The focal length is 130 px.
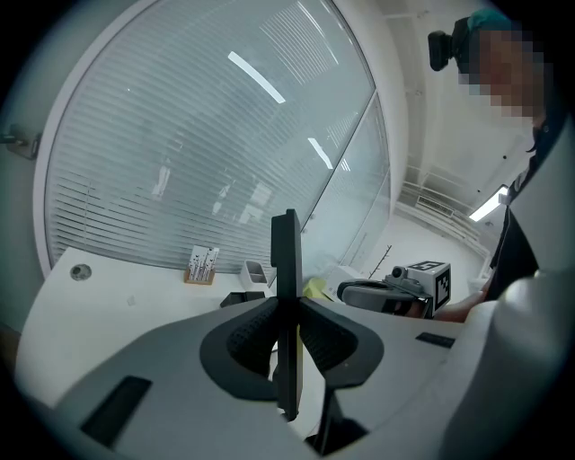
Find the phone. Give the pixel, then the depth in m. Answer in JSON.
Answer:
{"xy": [287, 256], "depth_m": 0.109}

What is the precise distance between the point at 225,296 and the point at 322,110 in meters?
0.89

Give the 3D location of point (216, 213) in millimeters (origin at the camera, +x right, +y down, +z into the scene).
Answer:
(-252, -64, 449)

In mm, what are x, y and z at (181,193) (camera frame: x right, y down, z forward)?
(-320, -114, 342)

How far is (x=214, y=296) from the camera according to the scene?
15.96 inches

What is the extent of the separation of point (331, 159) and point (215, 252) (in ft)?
2.47

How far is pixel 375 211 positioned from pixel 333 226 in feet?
3.84

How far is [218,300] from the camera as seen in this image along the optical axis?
0.40 metres

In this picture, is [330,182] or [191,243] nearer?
[191,243]

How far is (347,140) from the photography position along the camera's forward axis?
0.71 metres

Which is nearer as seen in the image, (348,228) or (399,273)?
(399,273)

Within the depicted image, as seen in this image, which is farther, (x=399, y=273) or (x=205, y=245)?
(x=205, y=245)

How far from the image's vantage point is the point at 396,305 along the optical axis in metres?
0.13

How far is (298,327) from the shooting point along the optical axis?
9.7cm

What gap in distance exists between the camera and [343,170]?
80.6 cm

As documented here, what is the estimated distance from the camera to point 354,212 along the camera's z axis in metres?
1.22

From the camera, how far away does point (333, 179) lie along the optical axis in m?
0.78

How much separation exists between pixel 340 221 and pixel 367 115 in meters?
0.86
